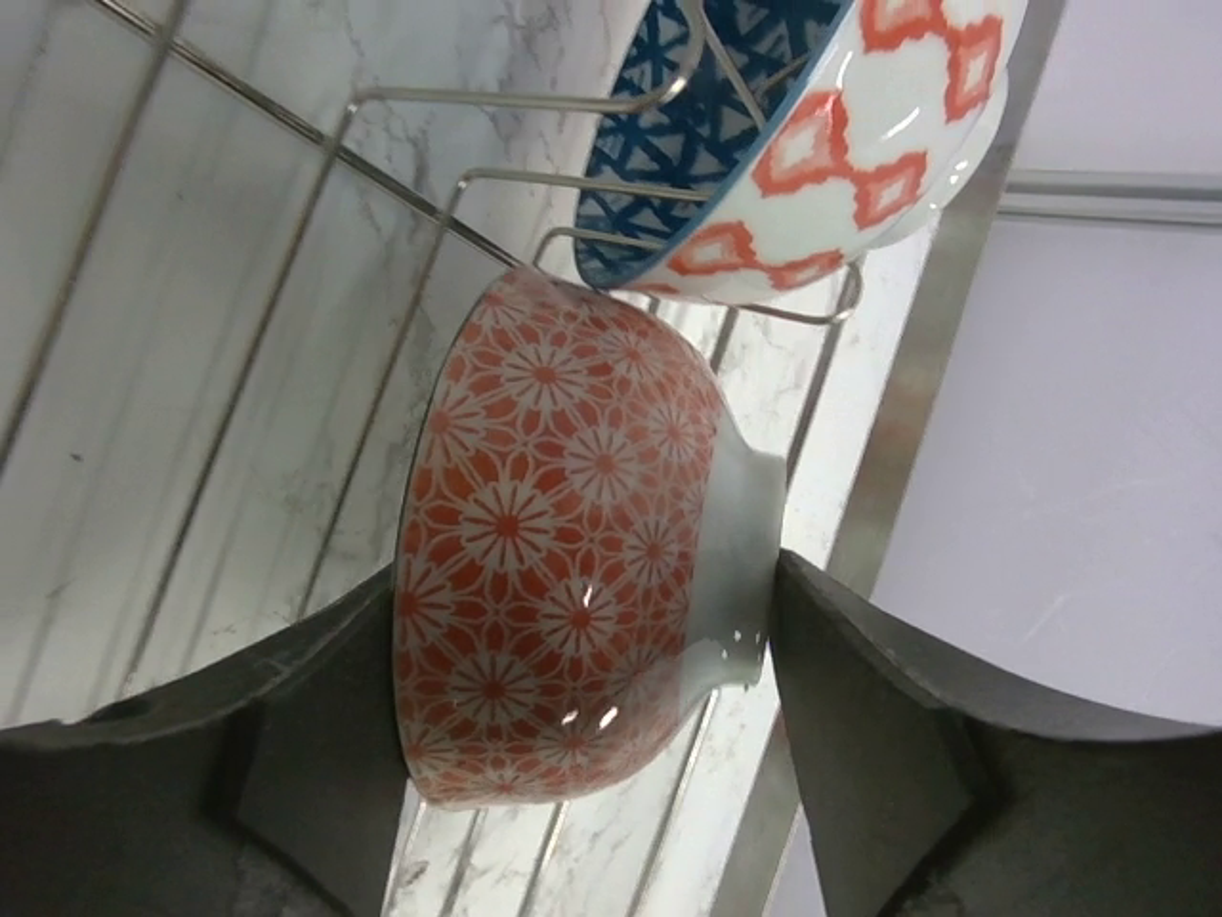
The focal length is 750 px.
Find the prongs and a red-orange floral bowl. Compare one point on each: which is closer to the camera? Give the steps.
Prongs: pixel (461, 190), depth ≈ 19.7 cm
Red-orange floral bowl: pixel (554, 574), depth ≈ 10.6 cm
Depths: 10.6 < 19.7
Answer: red-orange floral bowl
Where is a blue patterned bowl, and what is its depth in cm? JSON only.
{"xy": [762, 134], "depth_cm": 11.1}
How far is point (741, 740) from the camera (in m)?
0.477
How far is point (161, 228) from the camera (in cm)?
14.4
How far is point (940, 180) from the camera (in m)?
0.136
